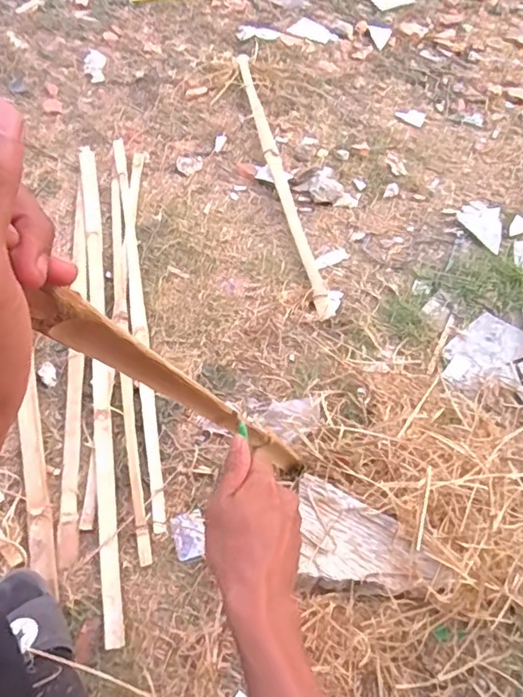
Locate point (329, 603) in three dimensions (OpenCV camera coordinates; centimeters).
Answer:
(8.1, 30.6, 65.4)

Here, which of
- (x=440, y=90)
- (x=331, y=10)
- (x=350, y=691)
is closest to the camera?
(x=350, y=691)

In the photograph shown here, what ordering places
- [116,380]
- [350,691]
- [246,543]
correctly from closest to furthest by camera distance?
[246,543]
[350,691]
[116,380]

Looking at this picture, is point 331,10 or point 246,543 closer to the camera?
point 246,543

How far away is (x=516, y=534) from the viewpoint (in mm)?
701

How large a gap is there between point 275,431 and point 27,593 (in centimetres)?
37.5

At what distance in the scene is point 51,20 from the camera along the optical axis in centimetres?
140.8

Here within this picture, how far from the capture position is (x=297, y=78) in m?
1.312

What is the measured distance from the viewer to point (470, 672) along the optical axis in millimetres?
649

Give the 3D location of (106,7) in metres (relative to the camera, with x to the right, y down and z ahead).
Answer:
(-0.411, -0.904, 1.449)

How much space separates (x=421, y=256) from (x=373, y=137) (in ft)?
1.181

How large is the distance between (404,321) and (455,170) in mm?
429

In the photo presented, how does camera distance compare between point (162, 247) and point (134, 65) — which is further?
point (134, 65)

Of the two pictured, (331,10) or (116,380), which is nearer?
(116,380)

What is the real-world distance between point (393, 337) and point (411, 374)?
7.8 cm

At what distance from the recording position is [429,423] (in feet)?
2.583

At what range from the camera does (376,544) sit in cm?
68.3

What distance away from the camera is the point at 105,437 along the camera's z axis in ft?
2.676

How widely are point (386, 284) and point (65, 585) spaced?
69.5 cm

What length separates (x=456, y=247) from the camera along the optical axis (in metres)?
1.031

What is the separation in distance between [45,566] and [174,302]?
45.4 cm

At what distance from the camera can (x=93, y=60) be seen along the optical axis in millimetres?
1342

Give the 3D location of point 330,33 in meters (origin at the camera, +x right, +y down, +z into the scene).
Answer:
(0.180, -0.818, 1.419)
